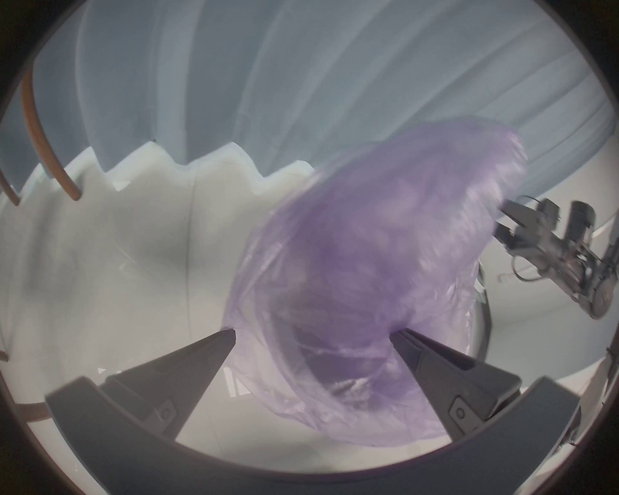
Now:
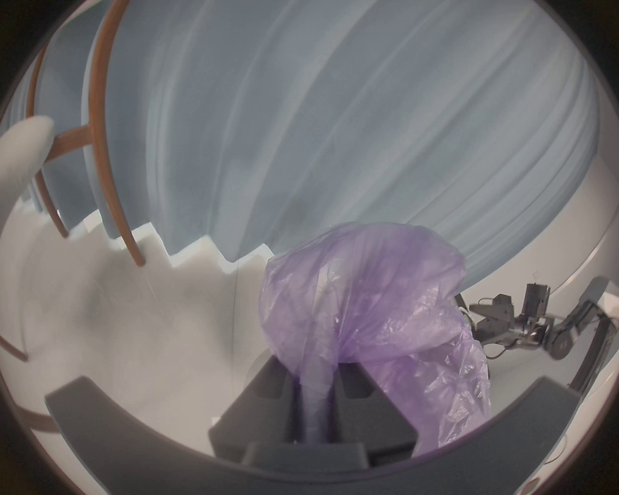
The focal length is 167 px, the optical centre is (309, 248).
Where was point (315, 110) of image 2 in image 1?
out of view
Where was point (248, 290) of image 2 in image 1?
[212, 205]
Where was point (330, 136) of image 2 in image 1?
out of view
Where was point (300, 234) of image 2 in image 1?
[281, 110]
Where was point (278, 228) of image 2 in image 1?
[248, 111]
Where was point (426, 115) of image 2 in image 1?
out of view
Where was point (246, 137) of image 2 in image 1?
out of view
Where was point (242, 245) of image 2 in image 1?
[194, 134]
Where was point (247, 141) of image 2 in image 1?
out of view
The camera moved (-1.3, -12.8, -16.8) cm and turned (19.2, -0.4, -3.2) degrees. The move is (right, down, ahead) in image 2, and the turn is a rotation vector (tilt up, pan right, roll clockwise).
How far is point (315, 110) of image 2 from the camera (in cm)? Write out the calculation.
In image 1: out of view, so can't triangulate
Estimated depth ≈ 23.6 cm
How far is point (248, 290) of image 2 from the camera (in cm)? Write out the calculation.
In image 1: (212, 205)
Lens distortion: too large to triangulate
Estimated depth ≈ 51.2 cm
